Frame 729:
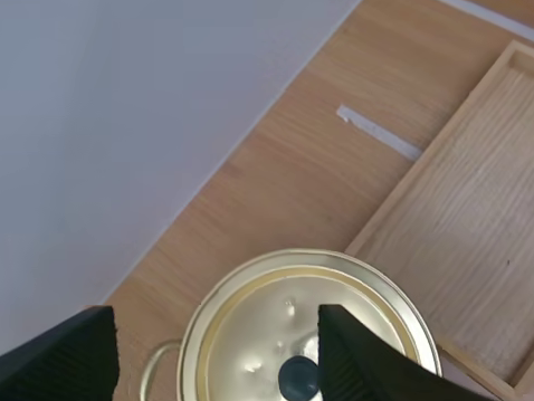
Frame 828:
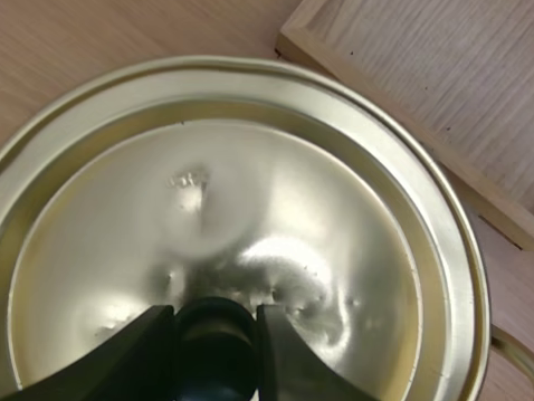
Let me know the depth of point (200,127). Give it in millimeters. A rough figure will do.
138 millimeters.

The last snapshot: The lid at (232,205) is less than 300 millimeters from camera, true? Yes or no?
Yes.

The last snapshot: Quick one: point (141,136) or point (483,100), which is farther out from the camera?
Point (483,100).

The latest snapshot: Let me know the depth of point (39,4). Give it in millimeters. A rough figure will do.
209 millimeters.

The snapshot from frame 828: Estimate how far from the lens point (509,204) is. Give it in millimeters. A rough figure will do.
195 millimeters.

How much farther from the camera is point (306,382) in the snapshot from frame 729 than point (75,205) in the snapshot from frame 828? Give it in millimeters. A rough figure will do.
125 millimeters.

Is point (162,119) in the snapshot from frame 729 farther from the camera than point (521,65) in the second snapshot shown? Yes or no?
Yes.

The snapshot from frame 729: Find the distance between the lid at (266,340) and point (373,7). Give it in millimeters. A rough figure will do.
337 millimeters.

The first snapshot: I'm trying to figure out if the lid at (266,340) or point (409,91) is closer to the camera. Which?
The lid at (266,340).

